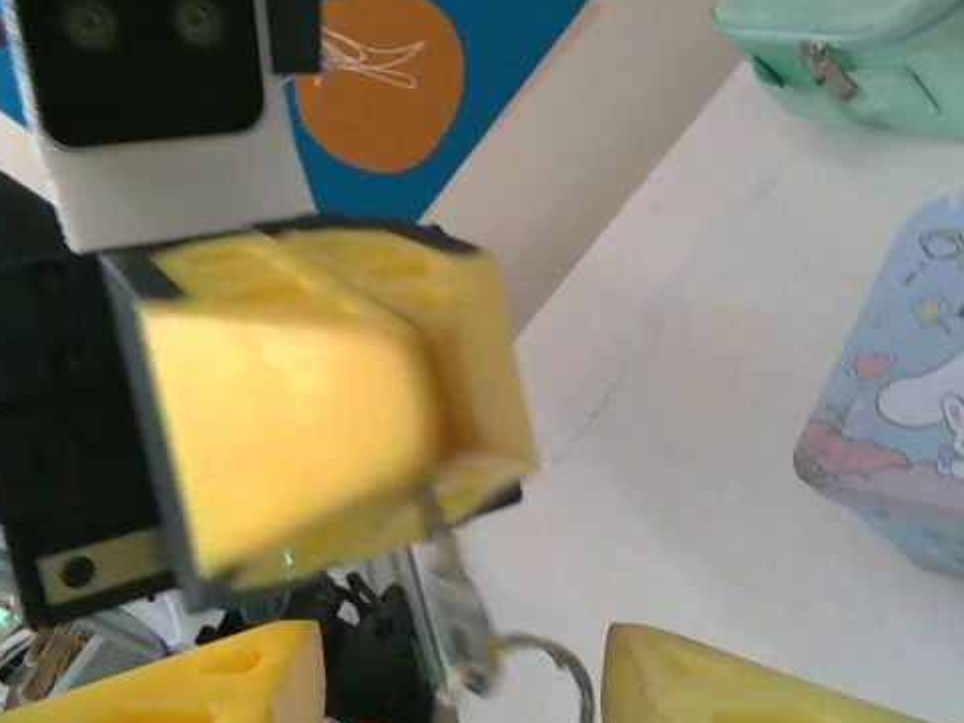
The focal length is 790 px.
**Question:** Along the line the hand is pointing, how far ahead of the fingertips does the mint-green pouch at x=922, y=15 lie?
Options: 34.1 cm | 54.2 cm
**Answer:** 34.1 cm

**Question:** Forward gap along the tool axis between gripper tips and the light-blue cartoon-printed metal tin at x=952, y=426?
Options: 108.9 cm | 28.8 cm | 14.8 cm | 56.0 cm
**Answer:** 14.8 cm

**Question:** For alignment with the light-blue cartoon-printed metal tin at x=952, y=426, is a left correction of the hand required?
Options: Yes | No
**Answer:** No

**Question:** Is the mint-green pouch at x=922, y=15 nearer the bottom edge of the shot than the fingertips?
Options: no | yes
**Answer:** no

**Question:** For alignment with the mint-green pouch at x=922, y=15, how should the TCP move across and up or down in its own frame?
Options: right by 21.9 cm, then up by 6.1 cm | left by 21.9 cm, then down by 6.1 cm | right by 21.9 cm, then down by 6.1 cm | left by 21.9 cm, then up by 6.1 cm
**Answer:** right by 21.9 cm, then up by 6.1 cm

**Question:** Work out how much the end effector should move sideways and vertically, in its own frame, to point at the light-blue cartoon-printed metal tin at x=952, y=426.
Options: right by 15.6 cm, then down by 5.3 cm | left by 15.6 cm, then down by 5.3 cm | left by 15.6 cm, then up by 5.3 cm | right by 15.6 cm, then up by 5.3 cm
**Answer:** right by 15.6 cm, then down by 5.3 cm

